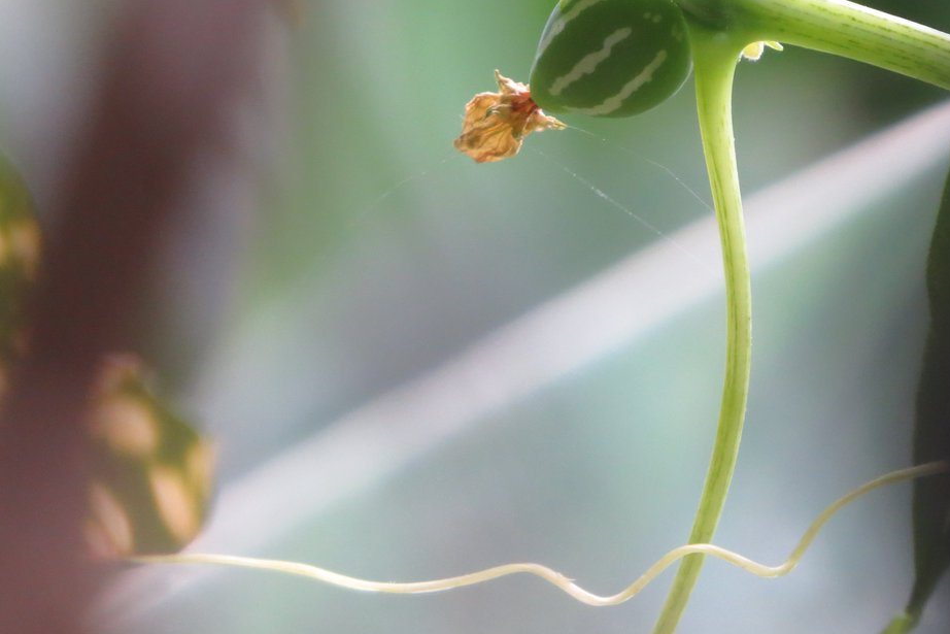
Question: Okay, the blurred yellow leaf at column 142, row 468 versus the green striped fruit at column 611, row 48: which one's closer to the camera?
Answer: green striped fruit

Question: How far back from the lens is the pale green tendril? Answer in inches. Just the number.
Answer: 5.0

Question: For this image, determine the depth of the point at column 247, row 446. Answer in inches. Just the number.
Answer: 6.4

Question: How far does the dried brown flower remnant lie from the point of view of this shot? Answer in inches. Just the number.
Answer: 5.1

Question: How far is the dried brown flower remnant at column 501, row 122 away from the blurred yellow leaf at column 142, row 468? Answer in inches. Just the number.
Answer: 2.1

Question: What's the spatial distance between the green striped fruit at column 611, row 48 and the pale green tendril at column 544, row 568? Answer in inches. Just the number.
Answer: 1.9

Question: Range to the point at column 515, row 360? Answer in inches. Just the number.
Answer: 6.8

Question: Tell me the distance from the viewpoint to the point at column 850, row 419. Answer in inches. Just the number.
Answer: 6.4

